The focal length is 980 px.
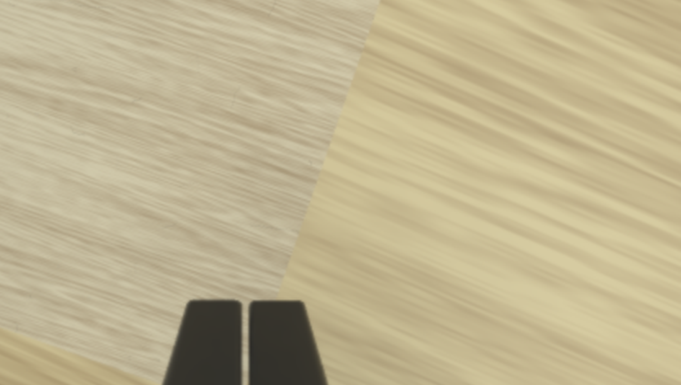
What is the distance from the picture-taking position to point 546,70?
41.9cm

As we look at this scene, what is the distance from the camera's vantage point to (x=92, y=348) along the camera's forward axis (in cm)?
47.1

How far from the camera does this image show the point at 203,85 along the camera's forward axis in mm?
430

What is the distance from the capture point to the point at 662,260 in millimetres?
439

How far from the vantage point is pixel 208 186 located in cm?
44.3

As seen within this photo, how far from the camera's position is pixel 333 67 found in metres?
0.42

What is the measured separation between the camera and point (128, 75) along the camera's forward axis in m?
0.43

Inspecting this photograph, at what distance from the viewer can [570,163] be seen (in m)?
0.43

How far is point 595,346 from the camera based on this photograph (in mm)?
453
